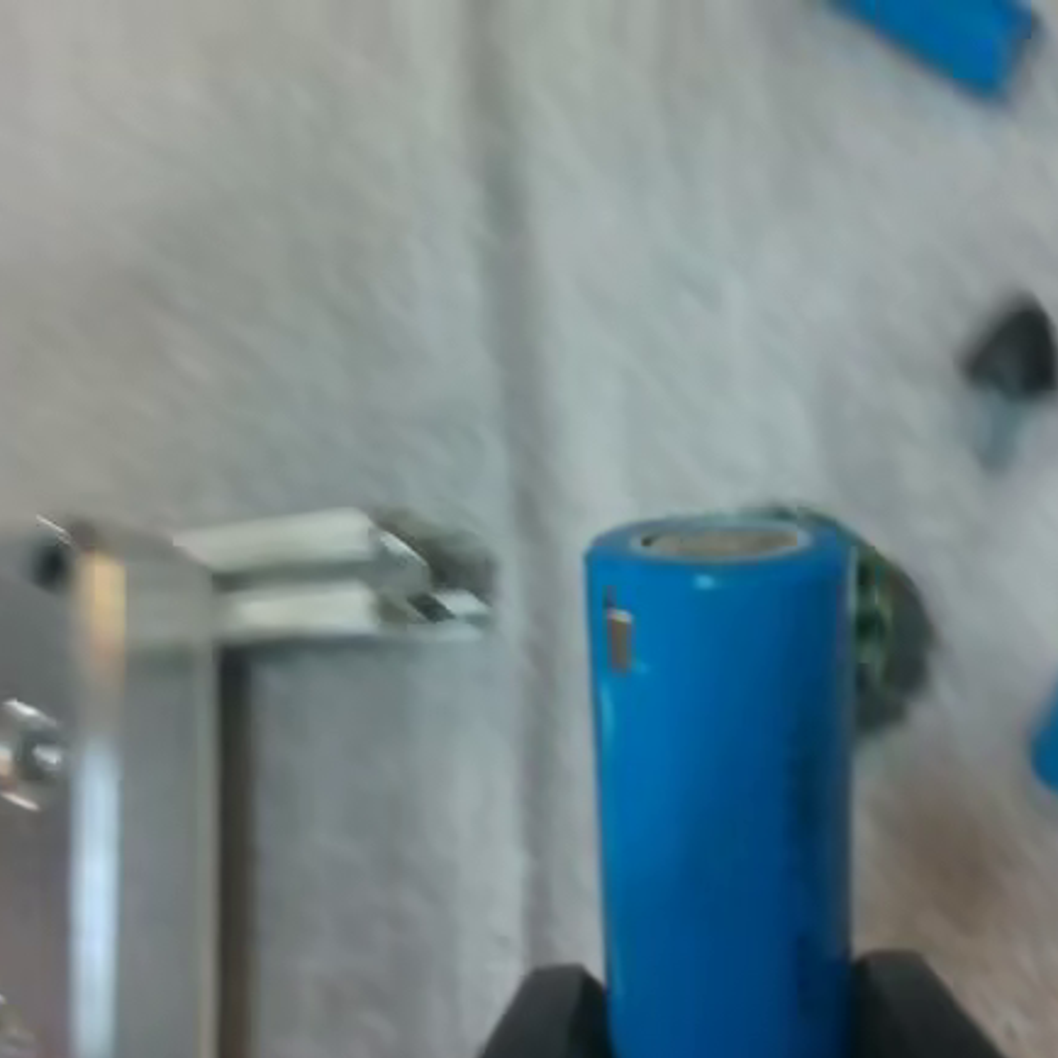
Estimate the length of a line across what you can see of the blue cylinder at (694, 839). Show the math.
True span ≈ 1.4 cm
Edges: (600, 839), (847, 839)
Span in the image = 847 - 600 = 247 px
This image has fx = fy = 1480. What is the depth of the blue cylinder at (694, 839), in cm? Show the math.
Depth = focal length · true span / span in the image = 1480 · 1.4 / 247 = 8.4 cm
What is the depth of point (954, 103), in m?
0.295
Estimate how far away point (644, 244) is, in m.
0.317
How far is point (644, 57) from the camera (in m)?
0.322
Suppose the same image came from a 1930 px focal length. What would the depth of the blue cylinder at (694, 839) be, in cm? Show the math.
Depth = focal length · true span / span in the image = 1930 · 1.4 / 247 = 10.9 cm
